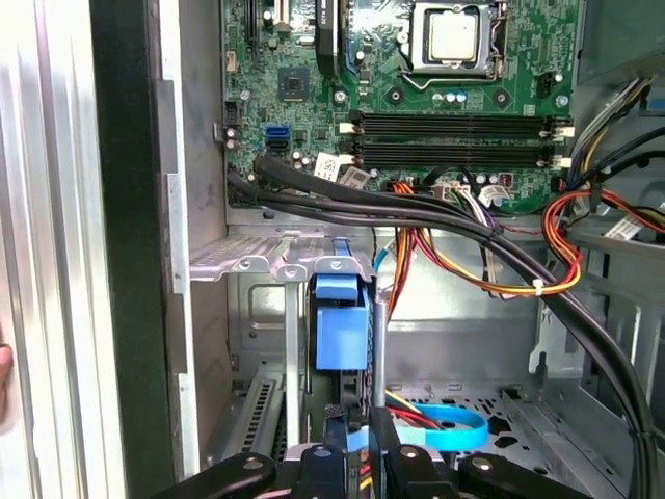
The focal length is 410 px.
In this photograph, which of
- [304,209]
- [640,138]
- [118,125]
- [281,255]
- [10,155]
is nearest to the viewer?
[118,125]

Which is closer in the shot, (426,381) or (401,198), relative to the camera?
(401,198)

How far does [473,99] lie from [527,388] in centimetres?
23.7

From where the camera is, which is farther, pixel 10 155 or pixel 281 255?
pixel 10 155

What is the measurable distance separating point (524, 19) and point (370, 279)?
23.9 cm

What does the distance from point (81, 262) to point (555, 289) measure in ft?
1.12

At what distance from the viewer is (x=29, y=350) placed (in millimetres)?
337

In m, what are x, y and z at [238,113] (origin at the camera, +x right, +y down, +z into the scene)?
(-0.066, -0.098, 0.284)

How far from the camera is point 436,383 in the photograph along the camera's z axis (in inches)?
13.48

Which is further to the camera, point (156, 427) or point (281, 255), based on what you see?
point (281, 255)

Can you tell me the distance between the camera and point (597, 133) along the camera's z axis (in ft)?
0.93

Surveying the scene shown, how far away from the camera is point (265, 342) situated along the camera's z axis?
331 mm

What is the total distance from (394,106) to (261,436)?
0.776ft

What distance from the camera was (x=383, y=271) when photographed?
32.9 centimetres

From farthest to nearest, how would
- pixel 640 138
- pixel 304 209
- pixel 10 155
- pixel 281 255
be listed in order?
pixel 10 155
pixel 640 138
pixel 304 209
pixel 281 255

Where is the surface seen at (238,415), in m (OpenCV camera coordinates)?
(-0.064, 0.108, 0.276)

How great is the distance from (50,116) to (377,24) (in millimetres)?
255

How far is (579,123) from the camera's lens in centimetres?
30.4

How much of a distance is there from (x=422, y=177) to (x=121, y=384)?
228 millimetres

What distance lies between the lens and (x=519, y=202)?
304 millimetres

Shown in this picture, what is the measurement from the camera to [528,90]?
11.50 inches

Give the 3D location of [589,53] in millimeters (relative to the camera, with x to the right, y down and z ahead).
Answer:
(183, -143, 289)

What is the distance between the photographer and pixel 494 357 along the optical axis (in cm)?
34.0
